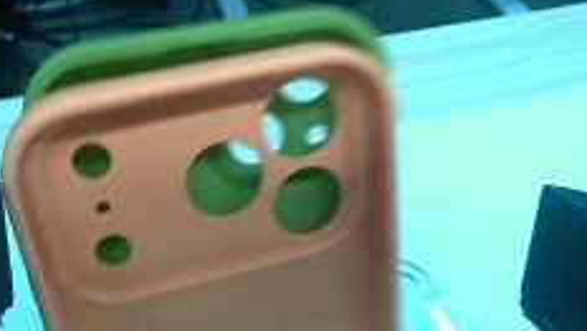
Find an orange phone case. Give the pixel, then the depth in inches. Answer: (226,284), 5 inches
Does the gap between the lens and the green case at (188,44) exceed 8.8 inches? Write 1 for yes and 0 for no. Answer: 0
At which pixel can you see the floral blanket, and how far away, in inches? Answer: The camera can't see the floral blanket from here.
